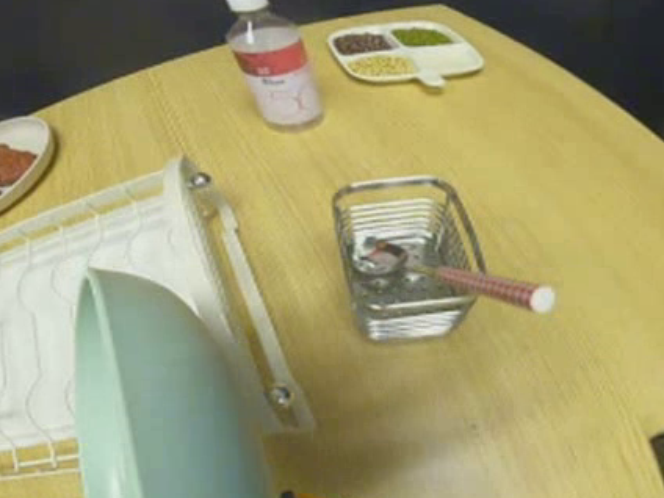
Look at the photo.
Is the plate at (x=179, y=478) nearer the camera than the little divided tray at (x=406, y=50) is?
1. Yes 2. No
1

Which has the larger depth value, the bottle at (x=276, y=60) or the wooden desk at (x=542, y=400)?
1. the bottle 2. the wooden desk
1

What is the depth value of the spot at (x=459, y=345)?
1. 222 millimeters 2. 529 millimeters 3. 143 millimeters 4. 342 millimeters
4

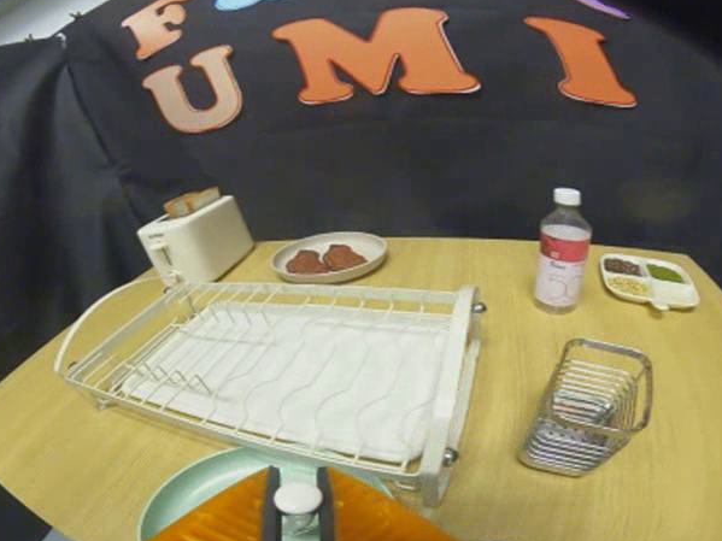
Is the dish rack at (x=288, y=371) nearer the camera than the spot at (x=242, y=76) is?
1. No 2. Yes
2

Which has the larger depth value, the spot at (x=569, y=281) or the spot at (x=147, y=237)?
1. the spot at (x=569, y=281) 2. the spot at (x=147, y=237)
2

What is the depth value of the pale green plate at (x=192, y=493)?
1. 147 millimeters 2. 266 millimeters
2

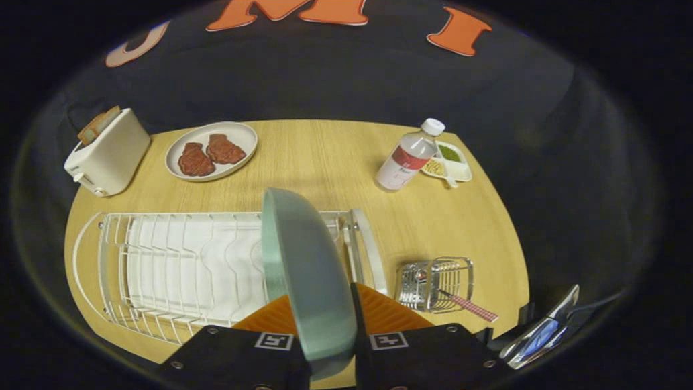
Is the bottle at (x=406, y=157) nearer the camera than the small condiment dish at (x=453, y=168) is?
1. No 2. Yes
2

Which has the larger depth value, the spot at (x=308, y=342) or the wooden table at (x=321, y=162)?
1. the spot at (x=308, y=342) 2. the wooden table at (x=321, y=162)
2

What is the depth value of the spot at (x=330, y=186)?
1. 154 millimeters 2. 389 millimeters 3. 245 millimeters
2

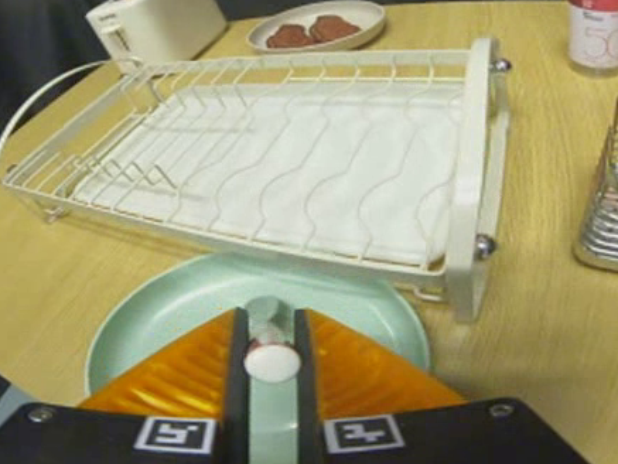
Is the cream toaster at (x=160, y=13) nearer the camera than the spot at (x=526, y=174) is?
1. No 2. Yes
1

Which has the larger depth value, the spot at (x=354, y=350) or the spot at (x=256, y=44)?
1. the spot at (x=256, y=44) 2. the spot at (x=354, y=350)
1

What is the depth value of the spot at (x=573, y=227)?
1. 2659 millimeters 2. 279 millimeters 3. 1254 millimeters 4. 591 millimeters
2

